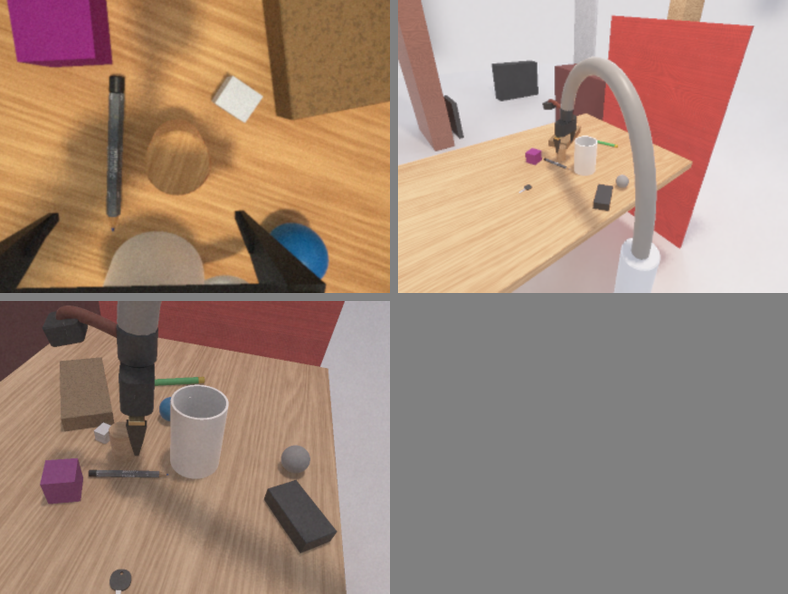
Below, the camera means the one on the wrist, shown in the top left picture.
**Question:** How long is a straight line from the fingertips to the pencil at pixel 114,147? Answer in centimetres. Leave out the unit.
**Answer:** 6.5

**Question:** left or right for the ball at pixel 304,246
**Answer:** right

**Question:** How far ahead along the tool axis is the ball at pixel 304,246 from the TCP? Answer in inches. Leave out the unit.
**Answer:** 1.0

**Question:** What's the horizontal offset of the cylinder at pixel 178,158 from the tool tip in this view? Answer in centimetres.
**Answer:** 1.6 right

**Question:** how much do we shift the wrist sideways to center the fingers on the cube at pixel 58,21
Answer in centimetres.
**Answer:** 4.6 left

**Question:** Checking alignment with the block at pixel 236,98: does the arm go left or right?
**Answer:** right

